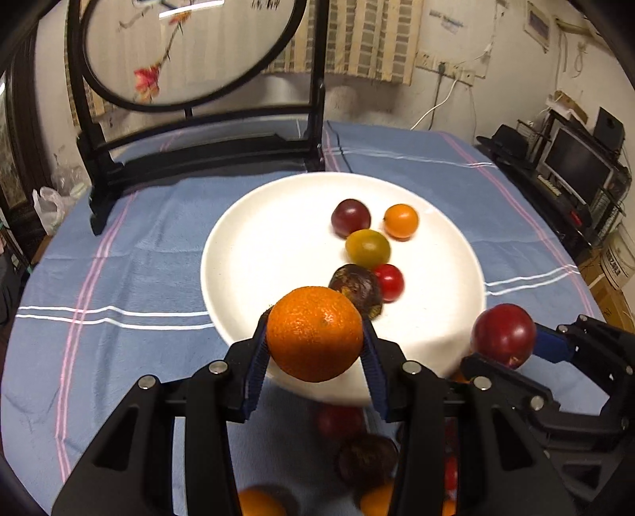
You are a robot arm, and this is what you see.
[request] If I push the blue cloth @ x=144, y=321 from its left side, will it move toward the centre or away from the centre of the photo?
[reply] toward the centre
[request] Moving straight at a fixed speed, which of the large orange mandarin @ x=314, y=326 or the small orange fruit @ x=400, y=219 would take the camera more seconds to touch?
[reply] the small orange fruit
